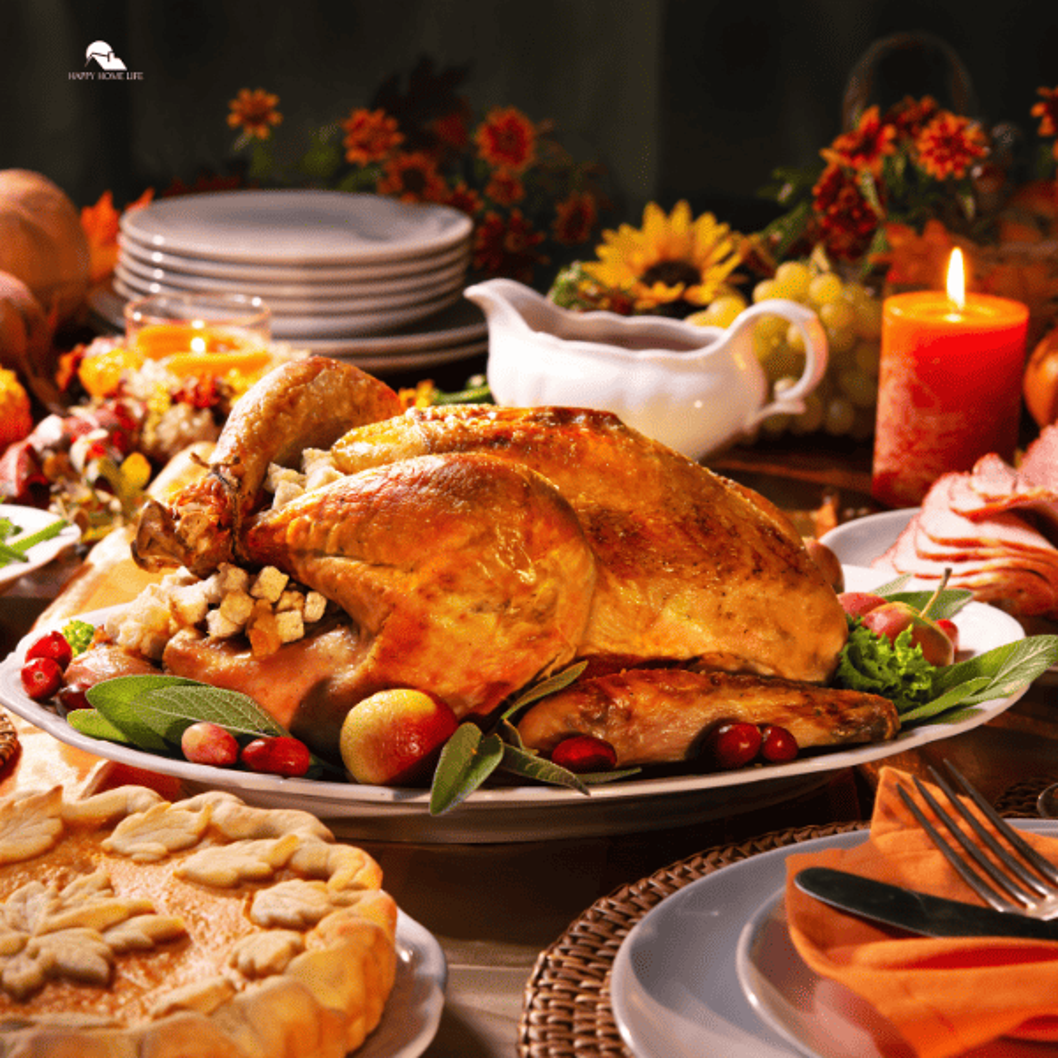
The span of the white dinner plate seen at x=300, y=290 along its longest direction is 0.3m.
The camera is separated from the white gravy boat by 1.4m.
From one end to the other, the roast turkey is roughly 0.3m.
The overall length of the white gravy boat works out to 0.2m.
